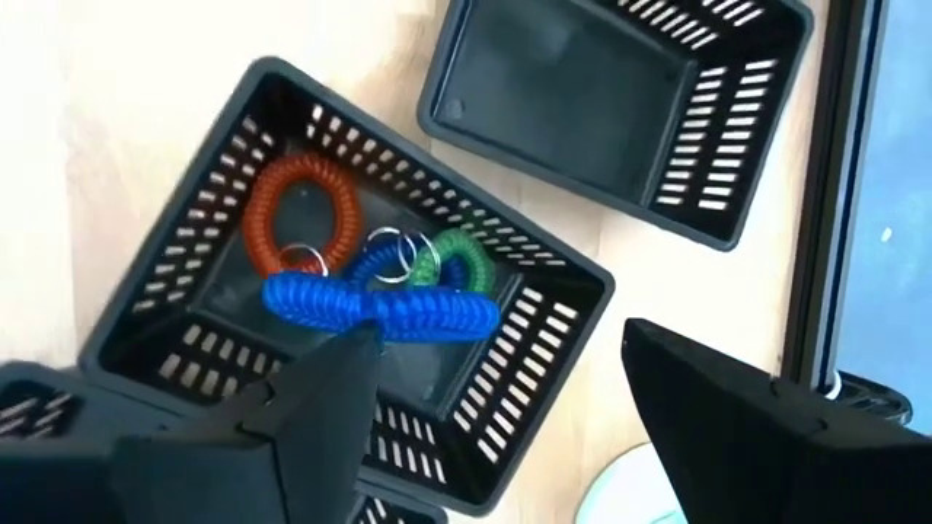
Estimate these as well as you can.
Compute the left/right, up/down and forward/back components of the move to the black slotted basket at pixel 191,248, in the hand frame.
Left 107 millimeters, up 1 millimeter and forward 61 millimeters.
